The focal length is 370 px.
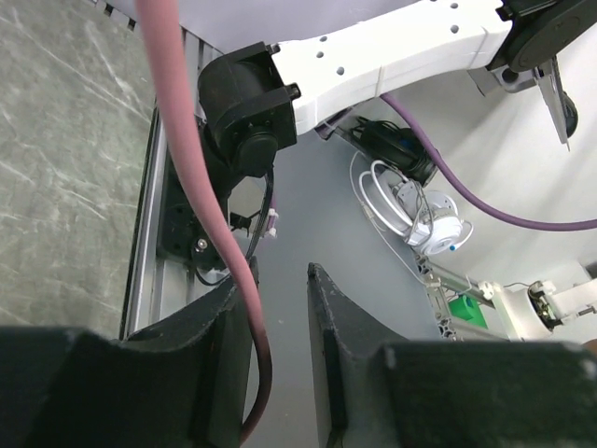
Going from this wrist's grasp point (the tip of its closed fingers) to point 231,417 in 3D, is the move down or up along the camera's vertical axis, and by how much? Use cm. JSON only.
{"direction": "down", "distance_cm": 3.3}

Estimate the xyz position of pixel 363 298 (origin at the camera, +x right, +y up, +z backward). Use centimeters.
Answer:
(9.2, -9.9, -50.7)

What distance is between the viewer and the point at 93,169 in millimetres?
317

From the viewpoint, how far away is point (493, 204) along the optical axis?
3.977 feet

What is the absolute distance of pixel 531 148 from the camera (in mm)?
1010

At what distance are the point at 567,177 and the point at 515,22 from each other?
108.6 cm

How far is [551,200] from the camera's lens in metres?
1.24

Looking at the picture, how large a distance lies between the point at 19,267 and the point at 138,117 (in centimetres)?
20.5

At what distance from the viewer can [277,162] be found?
52.9 centimetres

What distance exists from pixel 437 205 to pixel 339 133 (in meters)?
0.25

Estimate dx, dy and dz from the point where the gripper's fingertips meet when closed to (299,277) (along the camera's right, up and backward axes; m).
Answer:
(0.009, -0.043, -0.285)

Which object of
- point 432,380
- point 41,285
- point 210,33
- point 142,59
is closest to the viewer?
point 432,380

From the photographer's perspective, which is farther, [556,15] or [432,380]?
[556,15]

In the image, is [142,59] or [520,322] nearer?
[142,59]

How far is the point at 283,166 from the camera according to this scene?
536 millimetres

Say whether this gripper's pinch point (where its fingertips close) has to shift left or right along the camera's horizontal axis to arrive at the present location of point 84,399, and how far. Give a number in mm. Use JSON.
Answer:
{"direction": "left", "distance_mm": 16}

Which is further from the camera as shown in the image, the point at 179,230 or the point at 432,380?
the point at 179,230

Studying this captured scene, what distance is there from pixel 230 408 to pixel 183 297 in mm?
234

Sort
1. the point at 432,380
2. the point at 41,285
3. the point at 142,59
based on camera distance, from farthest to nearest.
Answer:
1. the point at 142,59
2. the point at 41,285
3. the point at 432,380

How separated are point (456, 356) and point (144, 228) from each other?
1.069 ft

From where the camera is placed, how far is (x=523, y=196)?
120.0cm

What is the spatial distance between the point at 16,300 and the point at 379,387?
0.27 m

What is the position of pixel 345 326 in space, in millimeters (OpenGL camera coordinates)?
(11, -22, -82)

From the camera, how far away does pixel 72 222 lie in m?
0.28

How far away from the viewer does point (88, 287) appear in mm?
264

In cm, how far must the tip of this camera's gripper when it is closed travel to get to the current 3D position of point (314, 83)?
19.0

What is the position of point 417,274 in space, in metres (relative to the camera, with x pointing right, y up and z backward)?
(0.218, -0.088, -0.662)
